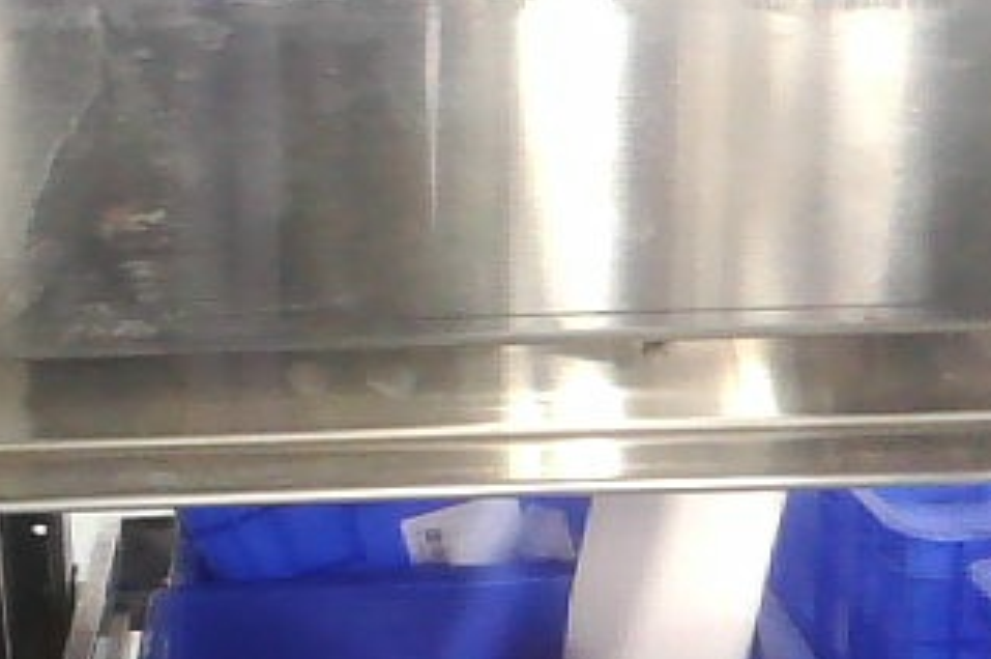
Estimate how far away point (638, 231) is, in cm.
27.7
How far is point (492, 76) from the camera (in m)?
0.270
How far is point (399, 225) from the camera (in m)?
0.277
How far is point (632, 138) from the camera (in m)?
0.273
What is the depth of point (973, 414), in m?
0.322
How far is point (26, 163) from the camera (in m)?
0.270
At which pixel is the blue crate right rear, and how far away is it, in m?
(886, 579), 1.013 m
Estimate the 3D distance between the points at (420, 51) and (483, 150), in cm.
2.1
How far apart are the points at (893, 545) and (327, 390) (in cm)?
79.1
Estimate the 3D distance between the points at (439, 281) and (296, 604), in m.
0.642
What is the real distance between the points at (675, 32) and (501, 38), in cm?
3.1
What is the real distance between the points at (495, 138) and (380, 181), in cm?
2.2
